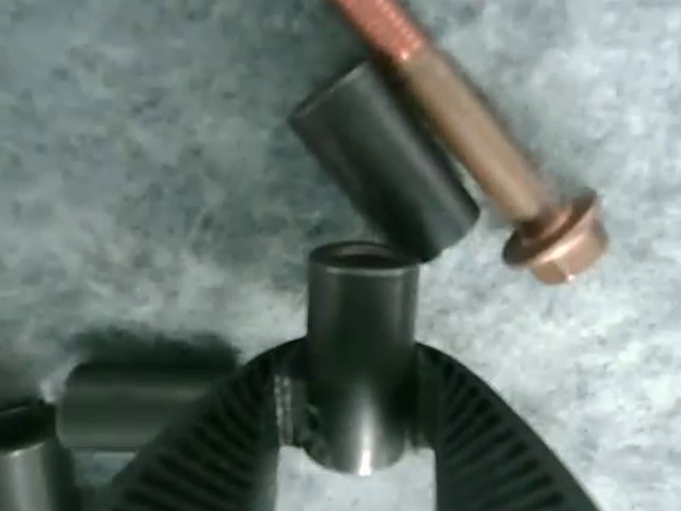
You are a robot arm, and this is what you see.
depth reading for the copper bolt at [472, 138] (millimeters) = 112
Distance (the copper bolt at [472, 138], pixel [323, 139]) (millimeters) = 25
pixel [605, 60] z distance from camera (millimeters) = 114
